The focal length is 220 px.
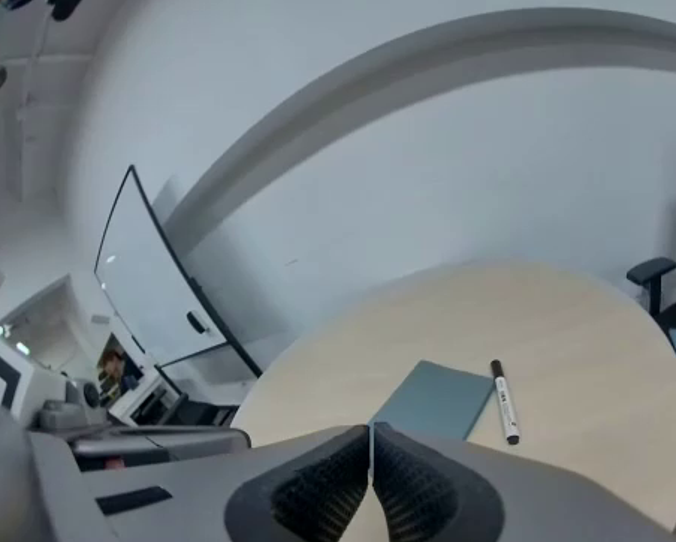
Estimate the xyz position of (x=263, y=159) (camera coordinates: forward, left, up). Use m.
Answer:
(0.973, 0.331, 0.495)

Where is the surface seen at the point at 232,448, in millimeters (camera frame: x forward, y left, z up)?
(107, 68, -103)

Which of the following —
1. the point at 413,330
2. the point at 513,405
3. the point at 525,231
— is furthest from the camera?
the point at 525,231

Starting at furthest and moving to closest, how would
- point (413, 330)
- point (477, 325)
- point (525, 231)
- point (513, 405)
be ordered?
1. point (525, 231)
2. point (413, 330)
3. point (477, 325)
4. point (513, 405)

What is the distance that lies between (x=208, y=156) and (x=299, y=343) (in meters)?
0.865

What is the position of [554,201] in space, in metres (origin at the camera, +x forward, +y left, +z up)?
(0.609, -0.769, 0.293)

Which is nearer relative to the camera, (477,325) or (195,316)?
(477,325)

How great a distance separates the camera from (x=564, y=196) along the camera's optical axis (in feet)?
1.927

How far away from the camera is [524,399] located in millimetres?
221

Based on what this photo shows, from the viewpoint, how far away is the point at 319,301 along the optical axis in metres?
1.126

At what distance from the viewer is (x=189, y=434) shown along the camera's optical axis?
0.100 meters

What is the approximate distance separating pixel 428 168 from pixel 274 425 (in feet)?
3.035

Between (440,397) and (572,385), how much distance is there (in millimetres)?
205

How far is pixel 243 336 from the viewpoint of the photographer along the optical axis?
4.811 ft

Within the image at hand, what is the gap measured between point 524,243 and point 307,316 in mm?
1060

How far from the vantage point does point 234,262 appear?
1250mm

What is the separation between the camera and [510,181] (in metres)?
0.659

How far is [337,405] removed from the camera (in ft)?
1.363

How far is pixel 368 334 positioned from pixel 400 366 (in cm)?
19.7

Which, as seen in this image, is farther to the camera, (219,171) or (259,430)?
(219,171)

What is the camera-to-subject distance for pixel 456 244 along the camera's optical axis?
2.635ft

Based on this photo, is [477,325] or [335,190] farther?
[335,190]

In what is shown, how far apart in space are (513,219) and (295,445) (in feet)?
3.091
